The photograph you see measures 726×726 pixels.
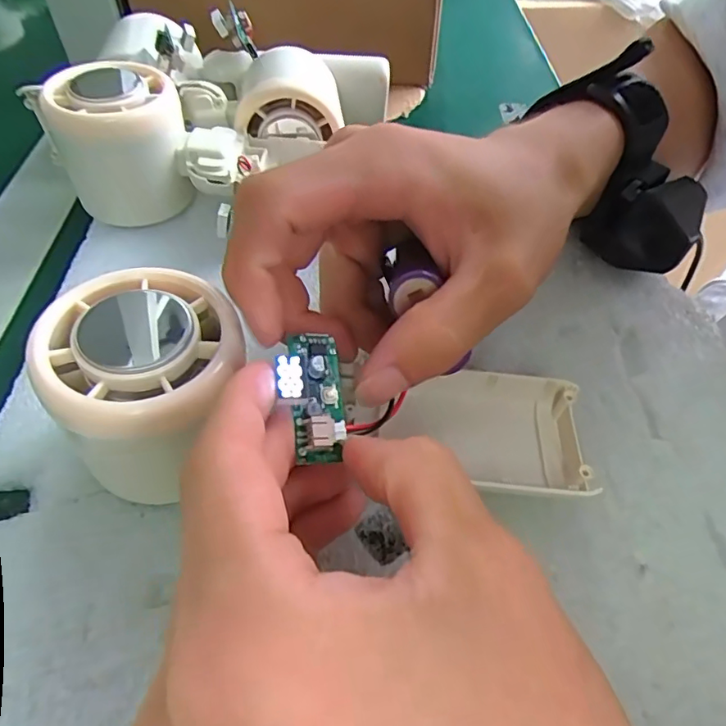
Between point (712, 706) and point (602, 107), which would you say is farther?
point (602, 107)

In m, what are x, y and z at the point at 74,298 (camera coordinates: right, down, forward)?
(-0.083, -0.018, 0.151)

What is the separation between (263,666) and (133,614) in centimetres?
10.3

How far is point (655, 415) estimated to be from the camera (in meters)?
0.196

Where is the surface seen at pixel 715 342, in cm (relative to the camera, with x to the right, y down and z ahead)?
(14.6, -0.8, 22.0)

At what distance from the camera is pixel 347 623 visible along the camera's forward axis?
0.078m

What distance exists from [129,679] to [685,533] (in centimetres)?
17.1

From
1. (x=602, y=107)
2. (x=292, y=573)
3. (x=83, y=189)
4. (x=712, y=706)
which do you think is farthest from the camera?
(x=83, y=189)

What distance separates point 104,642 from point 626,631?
148 mm

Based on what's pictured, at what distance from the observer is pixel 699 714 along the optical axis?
14.0 cm

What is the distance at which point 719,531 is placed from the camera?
6.67 inches

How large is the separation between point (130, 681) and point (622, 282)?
240 millimetres

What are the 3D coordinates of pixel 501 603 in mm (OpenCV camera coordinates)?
(24, 41, 90)

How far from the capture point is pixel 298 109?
26.0 centimetres

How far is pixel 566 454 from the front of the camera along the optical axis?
180mm

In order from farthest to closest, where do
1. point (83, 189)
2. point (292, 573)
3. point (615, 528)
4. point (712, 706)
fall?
point (83, 189), point (615, 528), point (712, 706), point (292, 573)

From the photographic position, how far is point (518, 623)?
88 millimetres

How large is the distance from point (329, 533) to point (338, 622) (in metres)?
0.069

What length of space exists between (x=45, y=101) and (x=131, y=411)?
0.166 meters

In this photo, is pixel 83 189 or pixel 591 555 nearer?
pixel 591 555

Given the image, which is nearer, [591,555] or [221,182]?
[591,555]

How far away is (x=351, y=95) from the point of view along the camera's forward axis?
0.307 m

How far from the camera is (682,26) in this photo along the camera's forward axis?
10.73 inches
